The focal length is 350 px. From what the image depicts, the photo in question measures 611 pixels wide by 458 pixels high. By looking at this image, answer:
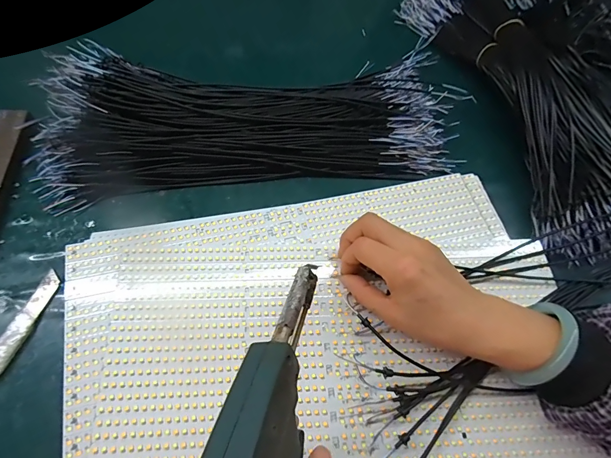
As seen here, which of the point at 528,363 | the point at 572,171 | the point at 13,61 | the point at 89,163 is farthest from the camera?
the point at 13,61

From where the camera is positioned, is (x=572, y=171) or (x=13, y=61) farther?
(x=13, y=61)

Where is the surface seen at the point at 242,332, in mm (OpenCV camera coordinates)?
(-57, 92, 306)

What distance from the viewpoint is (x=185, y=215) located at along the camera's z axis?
0.384 m

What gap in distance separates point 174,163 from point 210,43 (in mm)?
221

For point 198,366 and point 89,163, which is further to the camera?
point 89,163

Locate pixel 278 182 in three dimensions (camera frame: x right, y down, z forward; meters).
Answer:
(-0.034, -0.056, 0.420)

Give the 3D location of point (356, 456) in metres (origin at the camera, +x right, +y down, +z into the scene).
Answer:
(0.039, 0.180, 0.279)

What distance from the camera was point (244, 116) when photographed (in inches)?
15.48

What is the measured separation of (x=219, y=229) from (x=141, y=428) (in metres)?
0.181

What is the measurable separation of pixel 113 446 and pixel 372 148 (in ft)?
1.280

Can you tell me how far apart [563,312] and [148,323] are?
13.18 inches

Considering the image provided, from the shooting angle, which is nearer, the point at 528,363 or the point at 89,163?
the point at 528,363

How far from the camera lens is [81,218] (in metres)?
0.371

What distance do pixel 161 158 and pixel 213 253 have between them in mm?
137

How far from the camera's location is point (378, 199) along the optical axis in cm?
38.3

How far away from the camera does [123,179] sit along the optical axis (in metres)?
0.379

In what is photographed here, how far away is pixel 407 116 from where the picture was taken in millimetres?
453

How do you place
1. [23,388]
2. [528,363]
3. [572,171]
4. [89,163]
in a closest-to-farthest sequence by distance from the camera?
[528,363] → [23,388] → [89,163] → [572,171]

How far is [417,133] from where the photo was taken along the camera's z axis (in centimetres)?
45.2

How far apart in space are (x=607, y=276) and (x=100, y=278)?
0.485 metres

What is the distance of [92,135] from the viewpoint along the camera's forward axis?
35.5 centimetres

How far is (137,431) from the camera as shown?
0.264 meters
